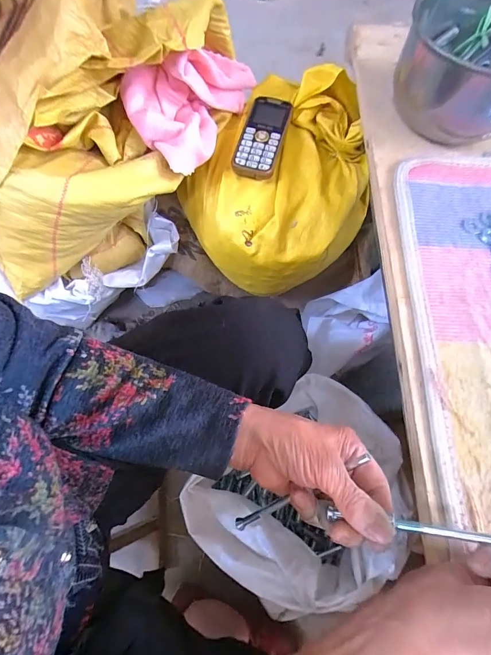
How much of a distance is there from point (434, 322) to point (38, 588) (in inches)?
14.66

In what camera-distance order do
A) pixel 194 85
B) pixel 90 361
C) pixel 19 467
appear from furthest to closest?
pixel 194 85 → pixel 90 361 → pixel 19 467

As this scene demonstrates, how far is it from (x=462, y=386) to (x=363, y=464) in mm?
116

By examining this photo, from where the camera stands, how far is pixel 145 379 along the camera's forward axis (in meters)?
0.29

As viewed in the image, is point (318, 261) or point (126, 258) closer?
point (318, 261)

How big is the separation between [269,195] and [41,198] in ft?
0.94

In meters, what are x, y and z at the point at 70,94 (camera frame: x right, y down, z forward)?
(-0.202, -0.268, 0.383)

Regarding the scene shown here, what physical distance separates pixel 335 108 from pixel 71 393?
0.51m

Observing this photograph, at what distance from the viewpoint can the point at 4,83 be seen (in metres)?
0.36

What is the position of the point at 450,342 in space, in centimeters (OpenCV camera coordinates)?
(18.9, 1.4, 30.5)

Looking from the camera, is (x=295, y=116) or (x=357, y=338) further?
(x=357, y=338)

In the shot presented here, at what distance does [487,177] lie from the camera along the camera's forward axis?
387 mm

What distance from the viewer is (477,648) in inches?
6.57

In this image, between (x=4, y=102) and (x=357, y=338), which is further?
(x=357, y=338)

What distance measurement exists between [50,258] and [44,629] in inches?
16.97

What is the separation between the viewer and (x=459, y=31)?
17.58 inches

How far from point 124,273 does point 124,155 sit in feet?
0.62

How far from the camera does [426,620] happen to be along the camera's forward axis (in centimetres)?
18.6

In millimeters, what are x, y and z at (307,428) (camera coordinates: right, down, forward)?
(48, 80, 260)

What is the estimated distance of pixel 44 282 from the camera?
520mm

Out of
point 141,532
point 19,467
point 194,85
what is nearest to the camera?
point 19,467

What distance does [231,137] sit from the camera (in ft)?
1.57

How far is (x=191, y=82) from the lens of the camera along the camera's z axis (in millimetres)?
425
